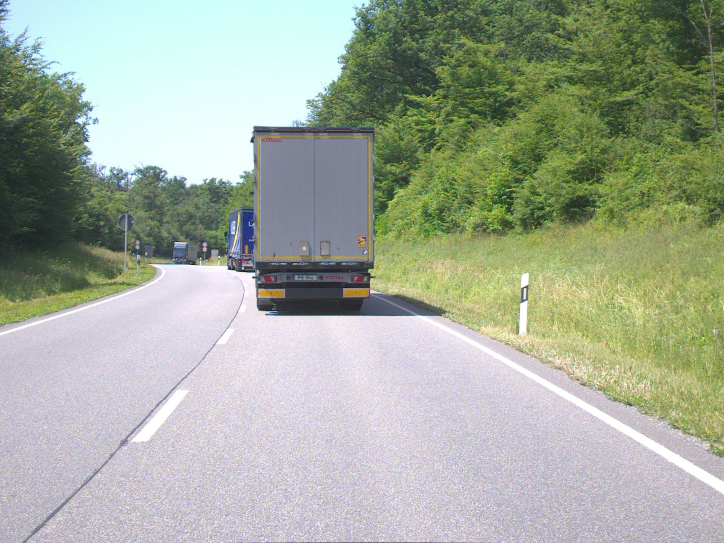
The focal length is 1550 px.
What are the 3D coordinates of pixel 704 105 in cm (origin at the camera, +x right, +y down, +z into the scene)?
(1169, -561, 5292)

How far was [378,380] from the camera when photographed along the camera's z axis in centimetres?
1723

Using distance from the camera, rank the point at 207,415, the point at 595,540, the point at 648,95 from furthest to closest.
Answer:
the point at 648,95 > the point at 207,415 > the point at 595,540

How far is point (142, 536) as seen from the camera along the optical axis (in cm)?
801

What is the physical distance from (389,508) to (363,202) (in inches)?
912

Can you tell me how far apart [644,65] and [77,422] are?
6745cm

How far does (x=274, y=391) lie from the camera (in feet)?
52.1

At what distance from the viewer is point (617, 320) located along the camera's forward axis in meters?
26.7

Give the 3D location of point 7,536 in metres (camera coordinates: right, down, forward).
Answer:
(-1.84, 1.37, 8.06)

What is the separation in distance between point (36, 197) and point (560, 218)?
2123 cm

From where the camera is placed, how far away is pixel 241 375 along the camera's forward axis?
17.6m

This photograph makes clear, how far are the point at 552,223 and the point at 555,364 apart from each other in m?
45.5

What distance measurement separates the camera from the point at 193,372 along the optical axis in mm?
18256

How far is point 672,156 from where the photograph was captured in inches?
2111

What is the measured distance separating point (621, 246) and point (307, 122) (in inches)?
682

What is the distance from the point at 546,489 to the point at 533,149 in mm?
58263

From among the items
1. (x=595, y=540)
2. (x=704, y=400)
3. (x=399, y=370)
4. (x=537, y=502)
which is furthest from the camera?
(x=399, y=370)

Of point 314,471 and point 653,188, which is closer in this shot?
point 314,471

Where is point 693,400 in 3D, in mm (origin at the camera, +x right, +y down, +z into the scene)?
(3296, 1270, 15448)

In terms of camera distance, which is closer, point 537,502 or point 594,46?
point 537,502

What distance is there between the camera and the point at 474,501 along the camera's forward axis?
931cm

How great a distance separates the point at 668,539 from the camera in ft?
26.6

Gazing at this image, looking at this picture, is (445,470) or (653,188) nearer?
(445,470)
